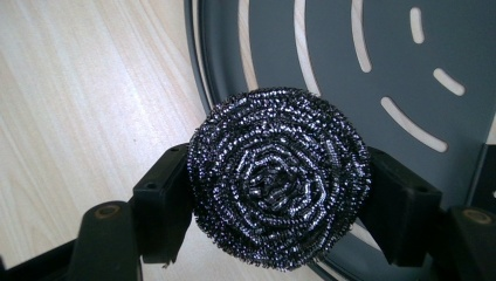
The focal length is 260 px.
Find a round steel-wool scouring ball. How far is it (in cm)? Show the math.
Pixel: (280, 158)
Edges: (214, 240), (337, 109)
Size in the image = √((337 - 214)² + (240 - 109)²) = 180 px
Real size ≈ 5.4 cm
Distance from the camera = focal length · real size / size in the image = 260 · 5.4 / 180 = 7.8 cm
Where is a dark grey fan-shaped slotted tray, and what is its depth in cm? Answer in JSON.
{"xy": [455, 49], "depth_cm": 17.4}
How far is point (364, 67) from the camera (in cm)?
17.9
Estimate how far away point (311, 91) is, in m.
0.181
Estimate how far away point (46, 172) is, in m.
0.195
